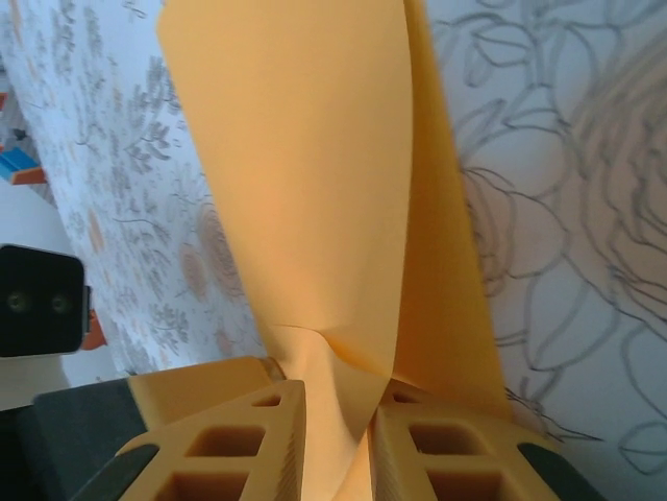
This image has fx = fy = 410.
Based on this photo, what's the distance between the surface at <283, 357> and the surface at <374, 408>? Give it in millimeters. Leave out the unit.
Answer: 65
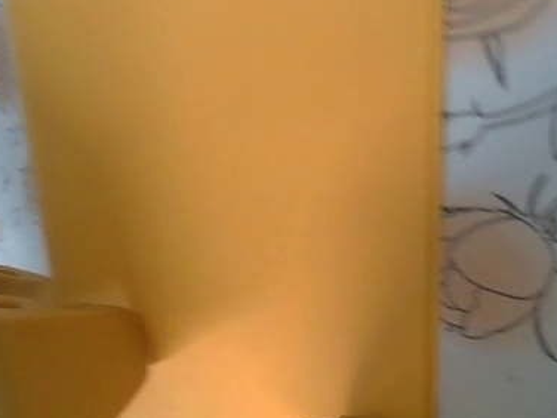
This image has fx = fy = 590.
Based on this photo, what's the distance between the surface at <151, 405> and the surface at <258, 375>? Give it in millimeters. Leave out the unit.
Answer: 45
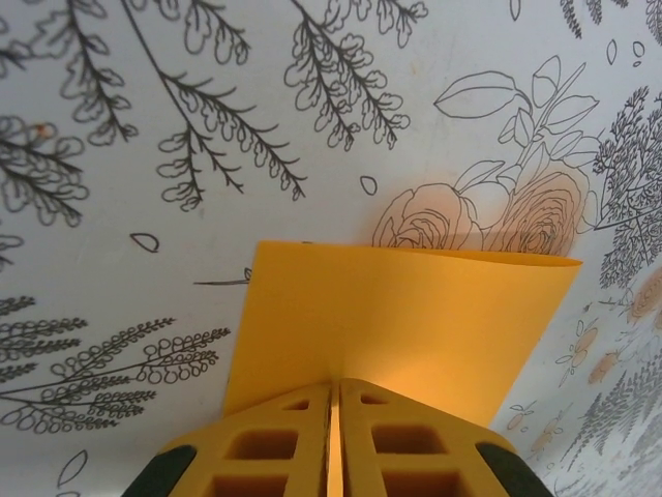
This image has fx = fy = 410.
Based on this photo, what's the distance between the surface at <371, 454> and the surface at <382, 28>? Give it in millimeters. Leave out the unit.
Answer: 64
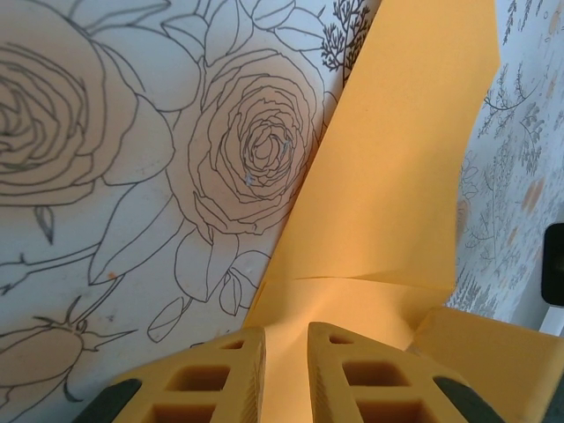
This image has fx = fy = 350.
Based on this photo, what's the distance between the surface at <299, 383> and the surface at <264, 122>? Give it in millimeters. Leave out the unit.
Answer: 86
